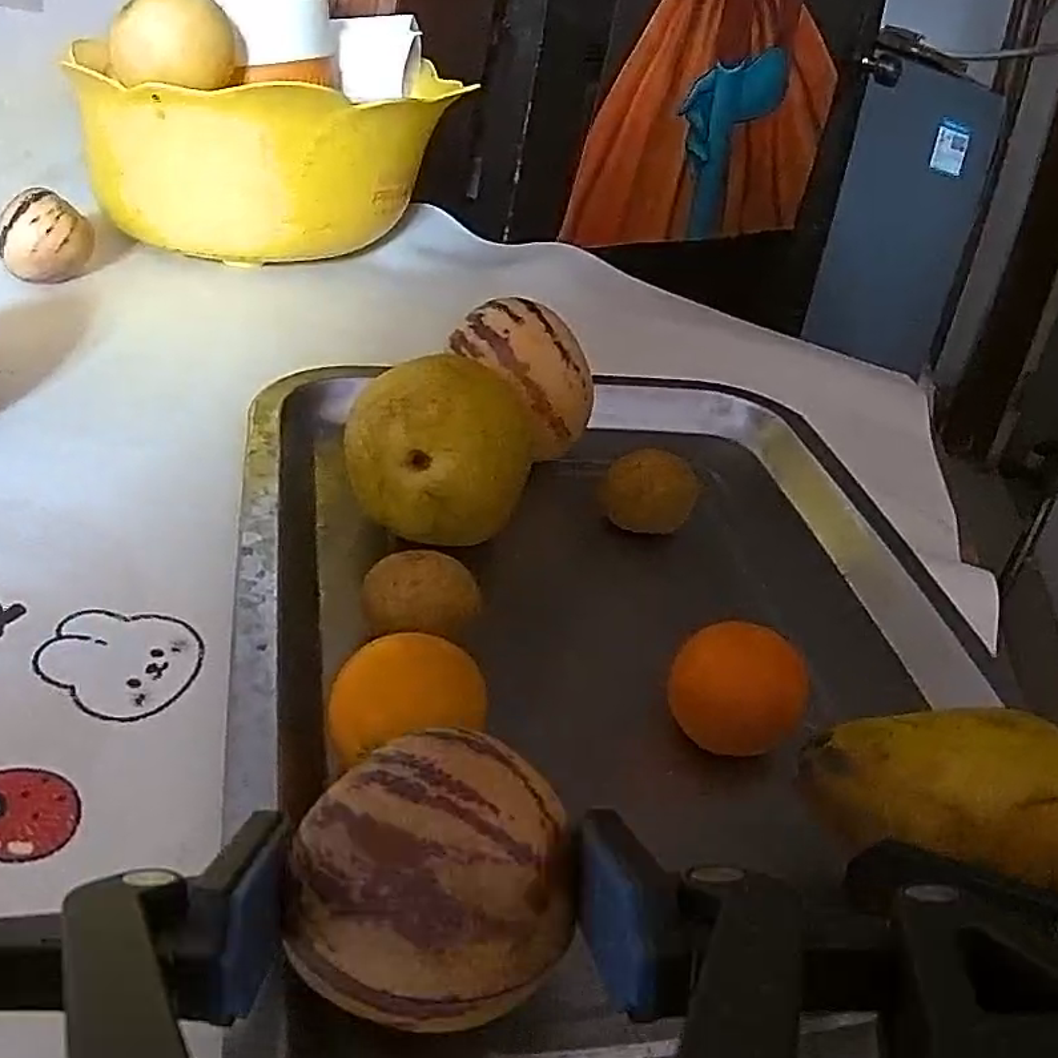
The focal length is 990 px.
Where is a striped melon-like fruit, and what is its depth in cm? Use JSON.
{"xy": [433, 906], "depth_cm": 13.0}
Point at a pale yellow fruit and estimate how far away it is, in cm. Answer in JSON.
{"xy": [173, 36], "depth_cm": 36.4}
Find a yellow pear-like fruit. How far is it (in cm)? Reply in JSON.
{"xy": [994, 787], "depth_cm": 15.9}
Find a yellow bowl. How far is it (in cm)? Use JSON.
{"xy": [262, 168], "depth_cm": 41.5}
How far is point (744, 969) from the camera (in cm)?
8.1
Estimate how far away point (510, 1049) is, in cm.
16.3
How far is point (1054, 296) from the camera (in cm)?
191.8
